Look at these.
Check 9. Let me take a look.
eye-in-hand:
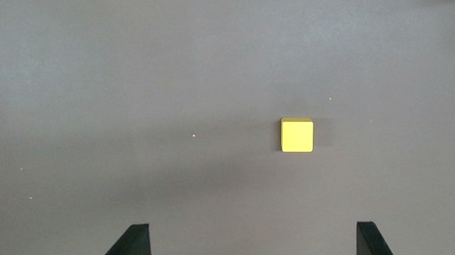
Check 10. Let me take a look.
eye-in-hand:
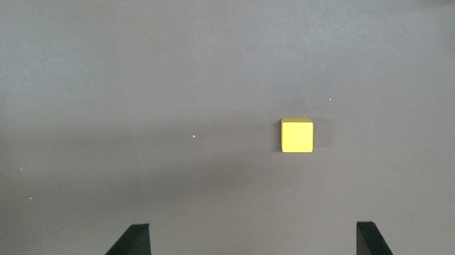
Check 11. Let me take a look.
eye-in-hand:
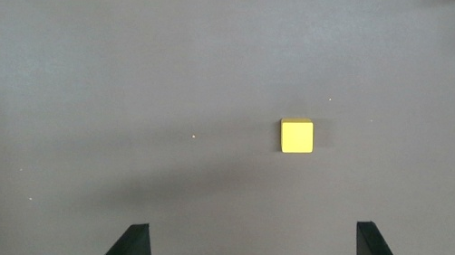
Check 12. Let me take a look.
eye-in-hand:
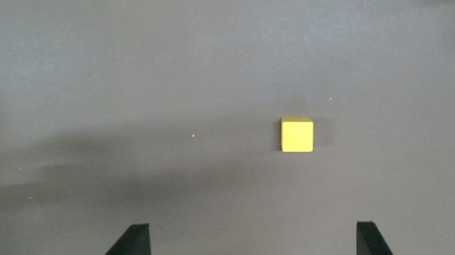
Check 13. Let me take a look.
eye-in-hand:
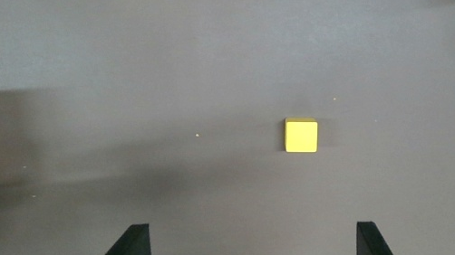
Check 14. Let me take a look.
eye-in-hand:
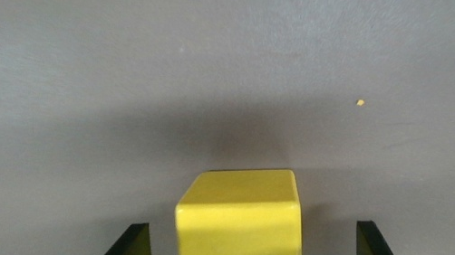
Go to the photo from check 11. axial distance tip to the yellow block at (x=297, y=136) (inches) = 16.1
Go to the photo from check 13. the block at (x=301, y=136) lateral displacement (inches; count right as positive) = +2.1
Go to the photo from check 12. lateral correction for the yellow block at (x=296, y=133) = right
